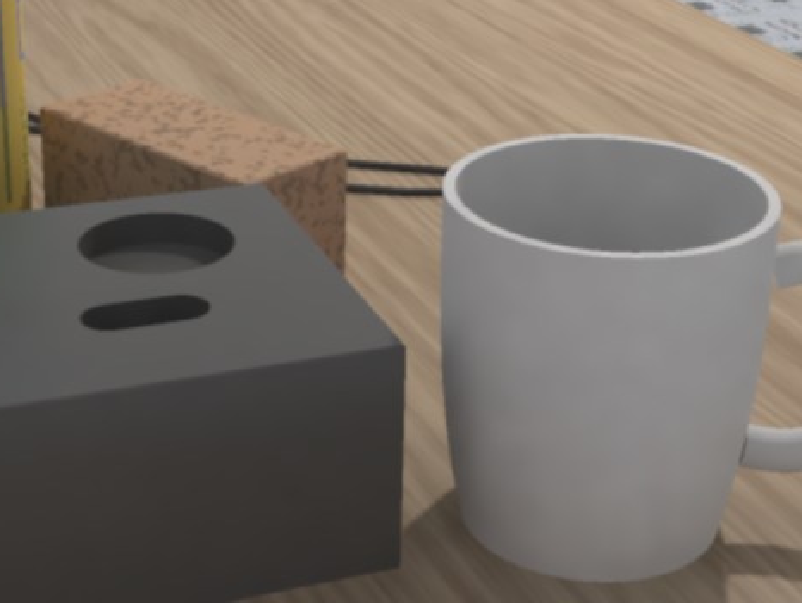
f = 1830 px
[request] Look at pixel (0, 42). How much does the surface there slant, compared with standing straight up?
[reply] approximately 0°
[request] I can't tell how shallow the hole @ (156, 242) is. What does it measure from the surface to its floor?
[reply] approximately 0.8 cm
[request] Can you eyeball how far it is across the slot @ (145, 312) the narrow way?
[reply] approximately 1.4 cm
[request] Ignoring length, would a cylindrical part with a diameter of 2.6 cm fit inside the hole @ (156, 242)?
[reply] yes
